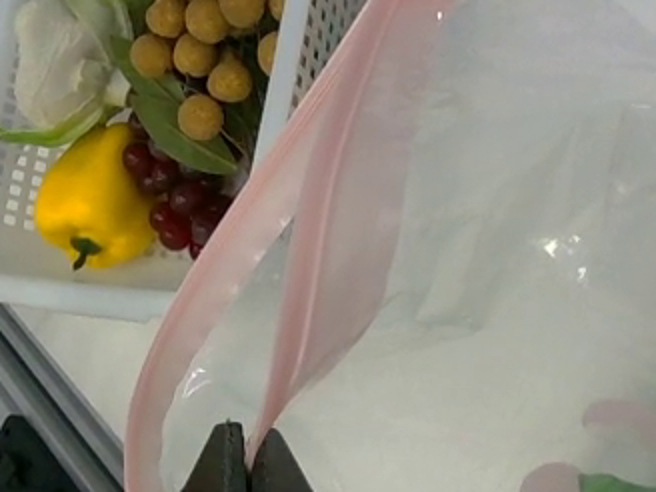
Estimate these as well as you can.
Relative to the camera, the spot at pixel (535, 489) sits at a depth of 14.1 in.
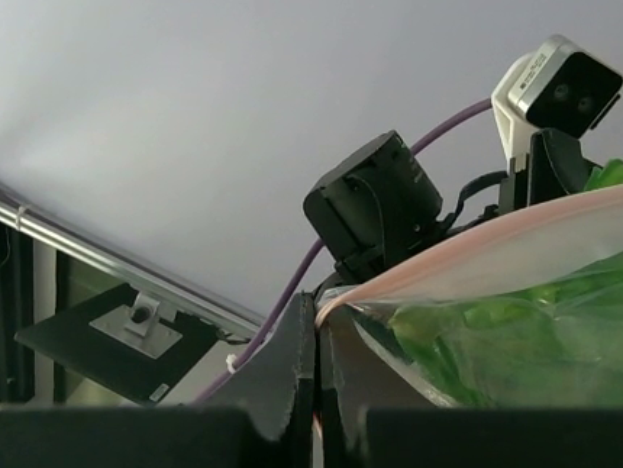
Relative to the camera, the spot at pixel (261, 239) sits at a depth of 29.2 in.
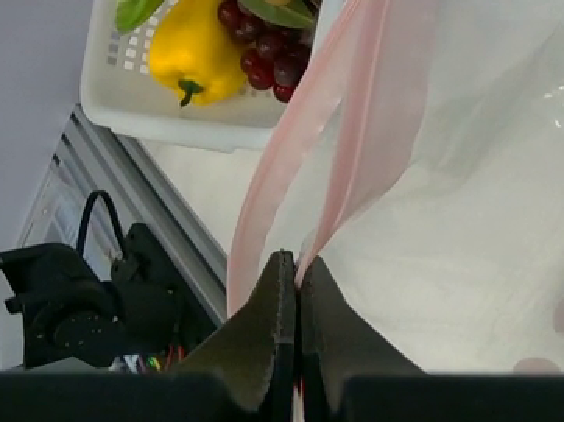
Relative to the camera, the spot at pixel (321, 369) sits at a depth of 3.1 in.
